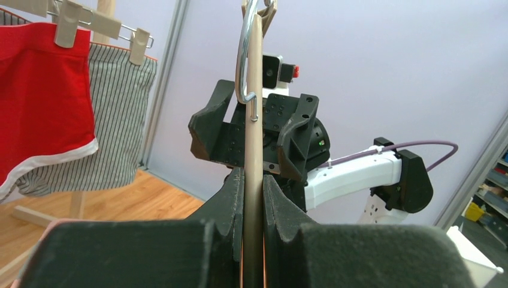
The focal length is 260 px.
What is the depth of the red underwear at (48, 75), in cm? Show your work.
Actual span ~ 18.8 cm
Edge pixels: (48, 23), (48, 164)
Span in the image = 164 - 23 = 141 px
Depth = focal length * actual span / span in the image = 260 * 18.8 / 141 = 34.7 cm
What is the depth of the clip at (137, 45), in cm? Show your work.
Actual span ~ 5.4 cm
Edge pixels: (133, 63), (142, 29)
Span in the image = sqrt((142 - 133)**2 + (63 - 29)**2) = 35 px
Depth = focal length * actual span / span in the image = 260 * 5.4 / 35 = 40.1 cm
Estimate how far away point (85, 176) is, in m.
0.439
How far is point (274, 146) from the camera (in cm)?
30.0
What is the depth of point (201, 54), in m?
0.888
